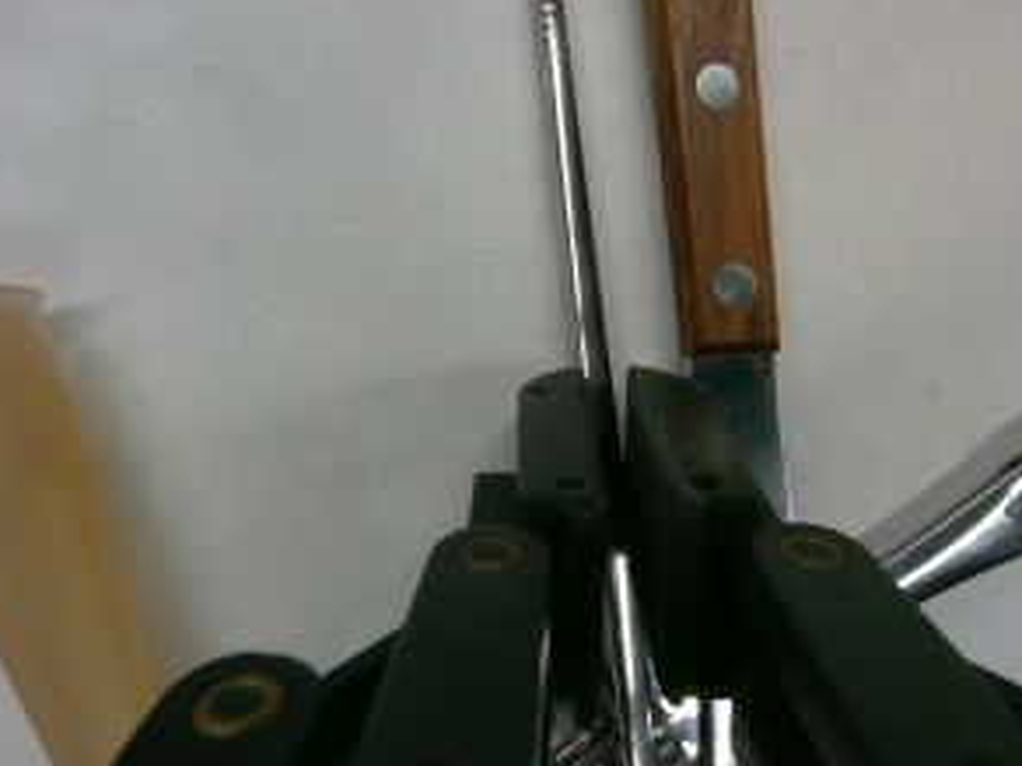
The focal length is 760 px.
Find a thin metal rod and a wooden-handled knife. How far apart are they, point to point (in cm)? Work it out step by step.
Thin metal rod: at (572, 222), depth ~ 11.1 cm
Wooden-handled knife: at (708, 152), depth ~ 10.5 cm
Gap in the image plane ~ 2.0 cm
Depth gap = 11.1 - 10.5 = 0.6 cm
Total distance = sqrt(gap in the image plane**2 + depth gap**2) = sqrt(2.0**2 + 0.6**2) = 2.1 cm
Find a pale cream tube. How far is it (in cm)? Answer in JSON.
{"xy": [1, 484], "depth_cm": 9.0}
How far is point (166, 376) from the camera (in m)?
0.105
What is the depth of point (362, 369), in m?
0.108
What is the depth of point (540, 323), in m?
0.111
